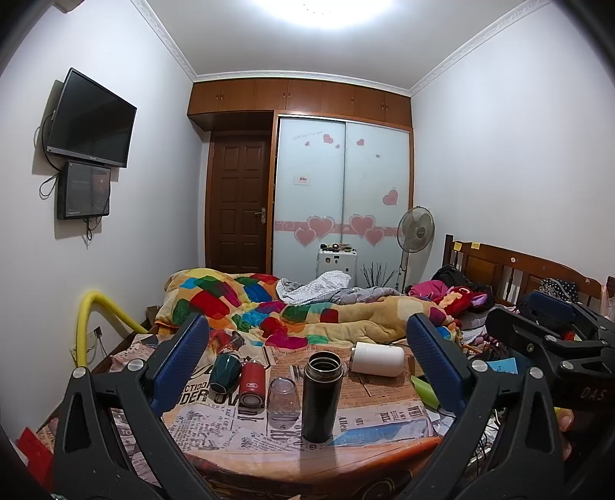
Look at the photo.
From where the picture was taken, the newspaper-covered wooden table at x=384, y=423 is about 381 mm away.
Relative to the camera, the tall black open-mouthed flask at x=321, y=396 sits at a depth of 315 mm.
In camera coordinates, the white cylindrical cup at x=379, y=359 has a depth of 525 mm.
Between the multicoloured patchwork quilt at x=246, y=304 and the dark green faceted cup at x=226, y=372, the object deeper in the scene is the multicoloured patchwork quilt.
Relative to the camera, the red metal bottle at x=253, y=385 sits at a depth of 440 mm.
The range from the camera to the spot at x=181, y=201 is 2326 mm.
Measured from the camera, the spot at x=208, y=227 is 2934 mm away.
